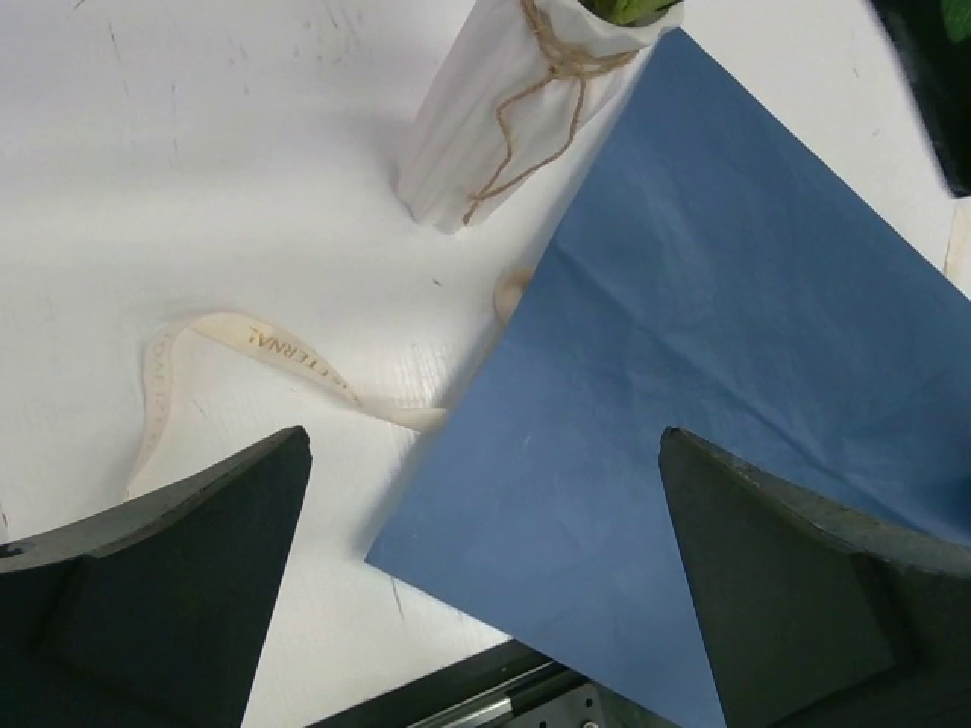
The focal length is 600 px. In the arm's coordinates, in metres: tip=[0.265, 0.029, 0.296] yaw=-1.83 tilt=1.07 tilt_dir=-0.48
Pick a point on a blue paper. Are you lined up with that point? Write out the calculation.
Blue paper: pixel (719, 294)
Going straight down, the gripper lands at: (338, 453)
Error right in the picture ≈ 0.328 m
Error up in the picture ≈ 0.141 m
Picture right, in the arm's axes = (cos(yaw), sin(yaw)) = (cos(-1.83), sin(-1.83)) = (-0.256, -0.967)
Picture up, in the arm's axes = (-sin(yaw), cos(yaw)) = (0.967, -0.256)
Move = error right × picture right + error up × picture up = 0.328 × (-0.256, -0.967) + 0.141 × (0.967, -0.256) = (0.052, -0.353) m
Goal = tip + move = (0.265, 0.029) + (0.052, -0.353) = (0.317, -0.324) m
Length of the move = √(0.052² + (-0.353)²) = 0.357 m
Lined up (within 0.02 m)? 0.357 ≥ 0.02, so no
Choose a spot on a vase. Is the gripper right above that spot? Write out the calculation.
Vase: pixel (466, 158)
Going straight down, the gripper lands at: (338, 453)
Error right in the picture ≈ 0.050 m
Error up in the picture ≈ 0.163 m
Picture right, in the arm's axes = (cos(yaw), sin(yaw)) = (cos(-1.83), sin(-1.83)) = (-0.256, -0.967)
Picture up, in the arm's axes = (-sin(yaw), cos(yaw)) = (0.967, -0.256)
Move = error right × picture right + error up × picture up = 0.050 × (-0.256, -0.967) + 0.163 × (0.967, -0.256) = (0.145, -0.090) m
Goal = tip + move = (0.265, 0.029) + (0.145, -0.090) = (0.410, -0.061) m
Length of the move = √(0.145² + (-0.090)²) = 0.171 m
Lined up (within 0.02 m)? 0.171 ≥ 0.02, so no
